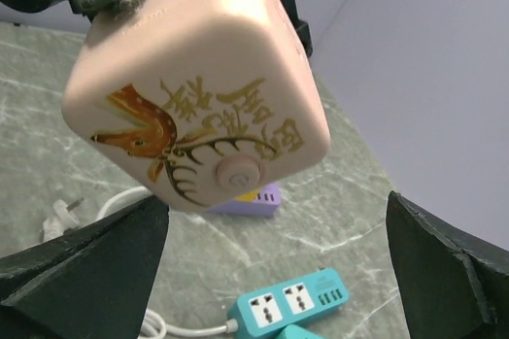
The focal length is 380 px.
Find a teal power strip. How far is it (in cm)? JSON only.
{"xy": [298, 300], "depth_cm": 46.5}
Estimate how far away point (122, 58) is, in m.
0.088
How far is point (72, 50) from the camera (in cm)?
62.1
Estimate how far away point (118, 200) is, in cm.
47.3
